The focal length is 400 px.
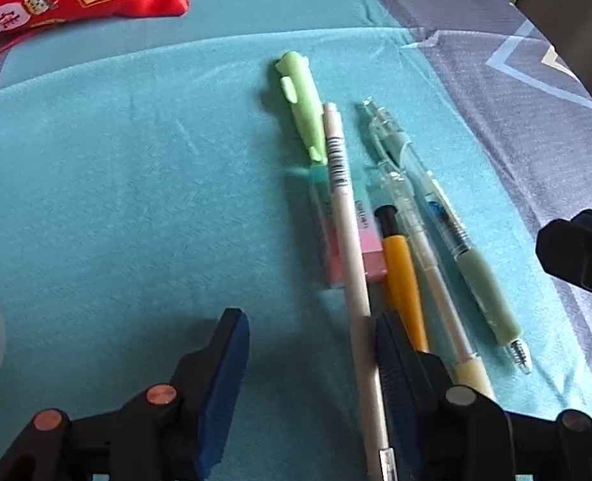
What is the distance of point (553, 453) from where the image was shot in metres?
0.061

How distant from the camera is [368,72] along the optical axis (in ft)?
0.642

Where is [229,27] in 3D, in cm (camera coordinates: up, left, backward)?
(12.1, 4.0, -20.0)

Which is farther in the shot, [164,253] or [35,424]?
[164,253]

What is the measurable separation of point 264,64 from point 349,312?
0.437ft

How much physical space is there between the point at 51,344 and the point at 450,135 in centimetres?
20.1

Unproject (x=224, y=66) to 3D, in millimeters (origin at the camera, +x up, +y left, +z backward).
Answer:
(88, 37, -184)

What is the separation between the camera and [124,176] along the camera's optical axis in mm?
152

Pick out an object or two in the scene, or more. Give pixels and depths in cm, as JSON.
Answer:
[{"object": "orange pen", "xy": [404, 278], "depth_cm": 13.5}, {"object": "green highlighter", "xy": [301, 101], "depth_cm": 16.7}, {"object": "white pen", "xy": [357, 290], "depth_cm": 12.7}, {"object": "green-grip pen", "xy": [471, 252], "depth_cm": 14.6}]

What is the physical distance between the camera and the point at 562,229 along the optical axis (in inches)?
4.09

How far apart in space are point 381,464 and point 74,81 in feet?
0.710

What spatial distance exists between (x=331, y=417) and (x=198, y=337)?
2.04 inches

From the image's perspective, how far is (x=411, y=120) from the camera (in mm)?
186

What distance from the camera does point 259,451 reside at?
11.4 cm

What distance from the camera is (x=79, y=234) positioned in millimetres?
138

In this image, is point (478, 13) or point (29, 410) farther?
point (478, 13)

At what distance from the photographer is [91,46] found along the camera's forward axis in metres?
0.184
